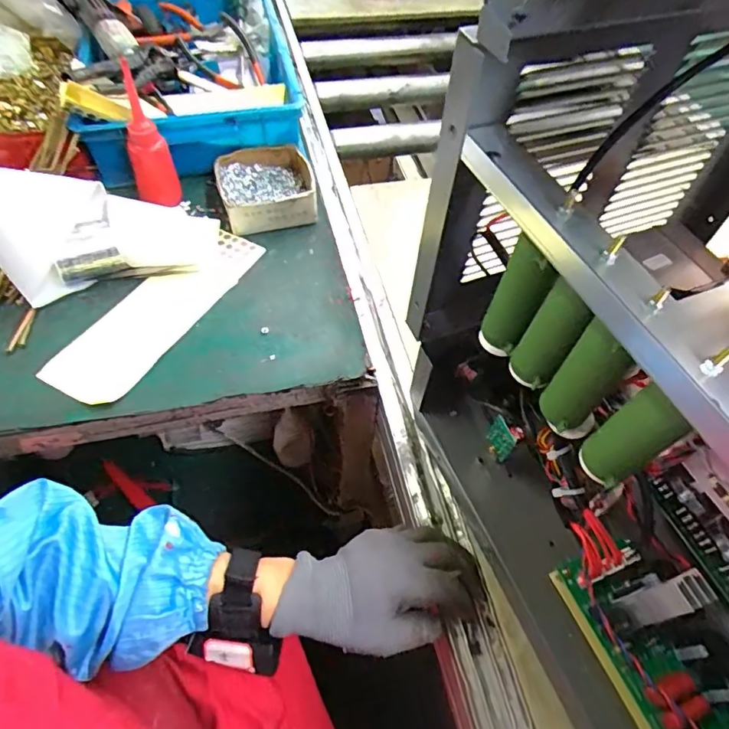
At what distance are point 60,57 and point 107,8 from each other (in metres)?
0.092

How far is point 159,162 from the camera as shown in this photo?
1.956 ft

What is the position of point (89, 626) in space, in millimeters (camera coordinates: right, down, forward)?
(-177, 169, 332)

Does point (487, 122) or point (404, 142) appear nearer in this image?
point (487, 122)

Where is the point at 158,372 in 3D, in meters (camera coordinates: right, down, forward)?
(-0.198, 0.008, 0.496)

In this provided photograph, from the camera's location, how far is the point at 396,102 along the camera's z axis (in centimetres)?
94.1

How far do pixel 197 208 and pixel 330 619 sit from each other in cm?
48.9

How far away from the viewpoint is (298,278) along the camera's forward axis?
0.581 metres

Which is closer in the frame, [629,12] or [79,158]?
[629,12]

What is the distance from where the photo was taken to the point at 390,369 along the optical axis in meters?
0.560

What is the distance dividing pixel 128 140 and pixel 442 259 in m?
0.395

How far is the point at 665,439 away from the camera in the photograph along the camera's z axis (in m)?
0.261

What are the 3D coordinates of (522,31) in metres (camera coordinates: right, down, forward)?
(0.080, -0.168, 0.260)

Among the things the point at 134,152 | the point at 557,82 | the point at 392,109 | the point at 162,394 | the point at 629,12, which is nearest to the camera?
the point at 629,12

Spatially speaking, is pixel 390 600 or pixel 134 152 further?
pixel 134 152

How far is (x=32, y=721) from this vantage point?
0.735ft

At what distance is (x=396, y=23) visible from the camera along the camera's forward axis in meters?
1.055

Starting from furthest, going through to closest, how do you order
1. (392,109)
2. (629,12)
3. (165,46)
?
(392,109), (165,46), (629,12)

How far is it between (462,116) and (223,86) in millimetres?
520

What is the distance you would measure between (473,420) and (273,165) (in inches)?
16.53

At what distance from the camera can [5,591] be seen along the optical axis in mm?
310

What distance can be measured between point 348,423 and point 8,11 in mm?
718

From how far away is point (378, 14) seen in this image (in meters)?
1.015
